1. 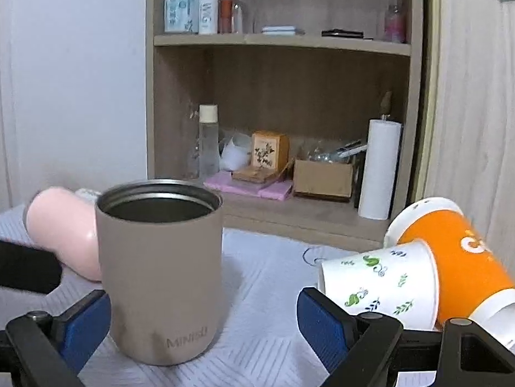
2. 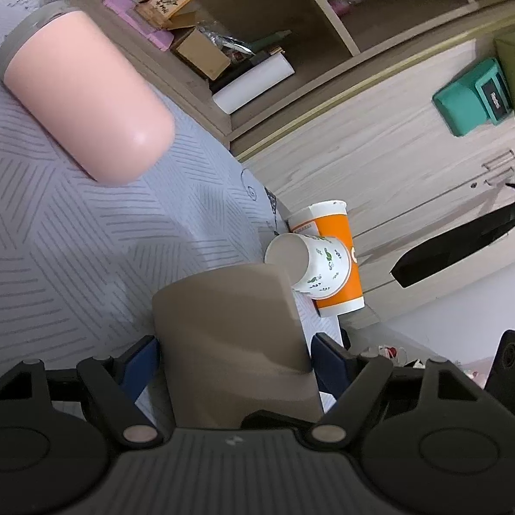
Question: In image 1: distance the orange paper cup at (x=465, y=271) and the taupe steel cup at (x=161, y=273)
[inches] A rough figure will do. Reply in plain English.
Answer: Measured in 3D, the distance from the orange paper cup at (x=465, y=271) to the taupe steel cup at (x=161, y=273) is 9 inches.

